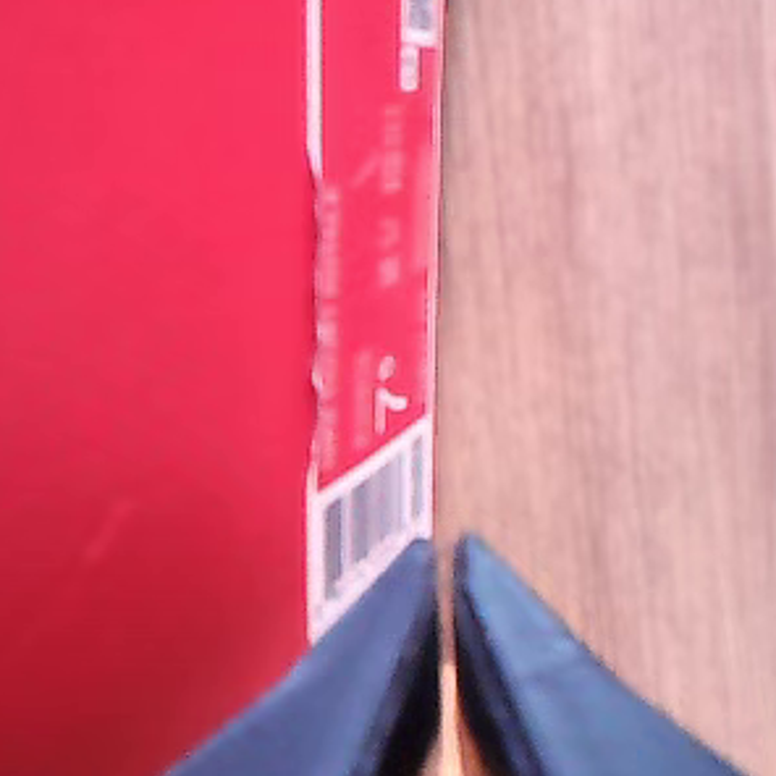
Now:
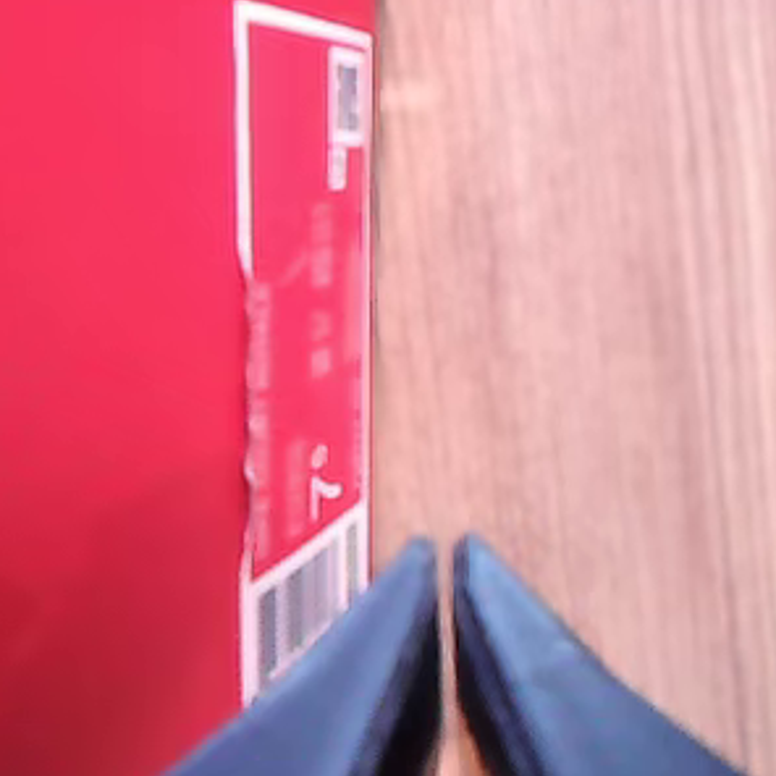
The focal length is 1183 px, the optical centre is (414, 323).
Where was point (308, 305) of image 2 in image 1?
[377, 211]
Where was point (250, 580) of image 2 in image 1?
[316, 492]
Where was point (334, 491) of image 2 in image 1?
[400, 404]
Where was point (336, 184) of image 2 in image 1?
[408, 86]
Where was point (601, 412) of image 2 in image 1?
[678, 327]
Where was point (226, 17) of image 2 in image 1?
out of view
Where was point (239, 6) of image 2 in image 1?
out of view
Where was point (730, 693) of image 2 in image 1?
out of view
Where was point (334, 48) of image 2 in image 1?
out of view
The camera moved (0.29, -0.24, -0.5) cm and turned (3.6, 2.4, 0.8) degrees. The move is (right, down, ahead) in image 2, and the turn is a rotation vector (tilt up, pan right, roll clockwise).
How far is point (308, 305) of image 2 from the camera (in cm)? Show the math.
Match in image 1: (377, 211)
Lens distortion: small
With the camera's turn undone = (377, 211) rotated by (-3.6, -2.4, -0.8) degrees = (326, 286)
Parallax in y = 286 - 305 = -19 px
Pixels from centre = 286 - 323 = -37 px
Depth = (focal length * move down - pixels from centre * move ahead) / parallax = (1183 * (-0.24) - (-37) * (-0.5)) / (-19) = (-283.92 - 18.5) / (-19) = -302.42 / (-19) = 15.9 cm
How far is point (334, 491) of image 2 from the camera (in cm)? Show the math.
Match in image 1: (400, 404)
Lens distortion: small
With the camera's turn undone = (400, 404) rotated by (-3.6, -2.4, -0.8) degrees = (352, 480)
Parallax in x = 352 - 334 = 18 px
Pixels from centre = 352 - 414 = -62 px
Depth = (focal length * move right - pixels from centre * move ahead) / parallax = (1183 * 0.29 - (-62) * (-0.5)) / 18 = (343.07 - 31) / 18 = 312.07 / 18 = 17.3 cm
